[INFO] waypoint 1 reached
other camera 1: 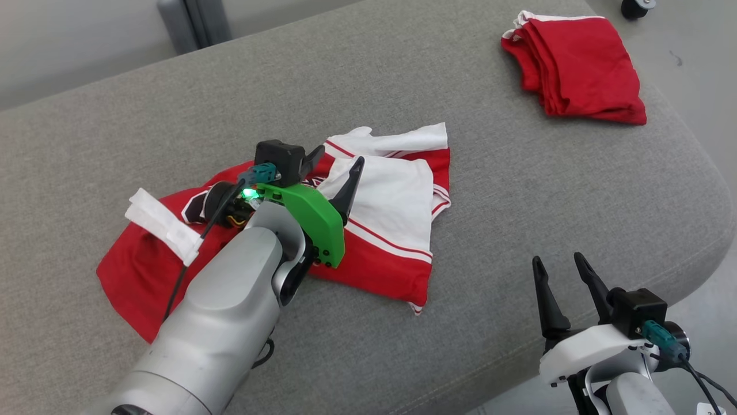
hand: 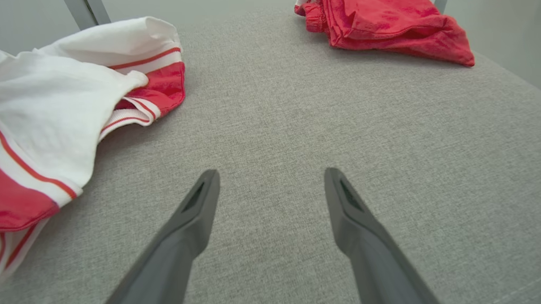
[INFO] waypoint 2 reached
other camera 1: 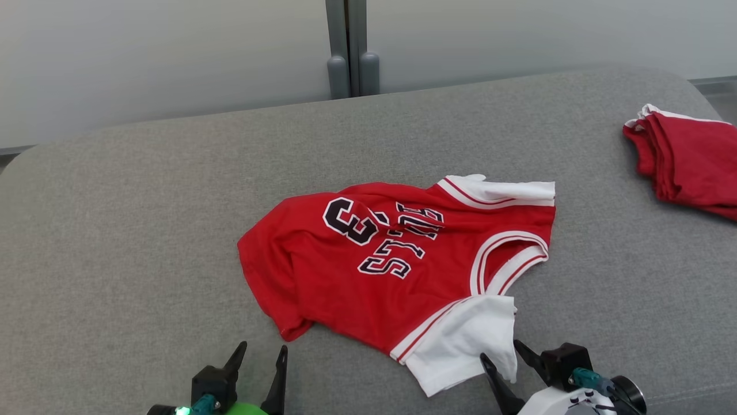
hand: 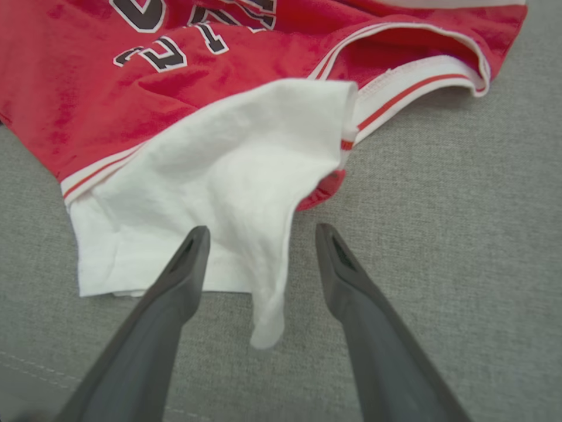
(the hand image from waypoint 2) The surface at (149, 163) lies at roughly 12.3 cm from the camera.
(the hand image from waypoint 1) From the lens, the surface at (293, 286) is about 13.9 cm away.
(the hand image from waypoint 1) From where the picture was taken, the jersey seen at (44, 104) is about 18.5 cm away.
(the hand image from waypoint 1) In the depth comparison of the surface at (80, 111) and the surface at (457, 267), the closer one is the surface at (457, 267).
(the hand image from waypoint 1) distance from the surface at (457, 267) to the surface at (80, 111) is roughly 26.0 cm
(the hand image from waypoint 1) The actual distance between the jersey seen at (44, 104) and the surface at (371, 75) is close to 27.6 cm.
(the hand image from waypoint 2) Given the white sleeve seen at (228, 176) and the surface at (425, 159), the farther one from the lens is the surface at (425, 159).
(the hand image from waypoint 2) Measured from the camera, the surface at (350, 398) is 11.9 cm away.
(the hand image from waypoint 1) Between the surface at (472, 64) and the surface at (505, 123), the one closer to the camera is the surface at (505, 123).
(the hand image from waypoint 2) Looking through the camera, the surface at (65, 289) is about 13.6 cm away.
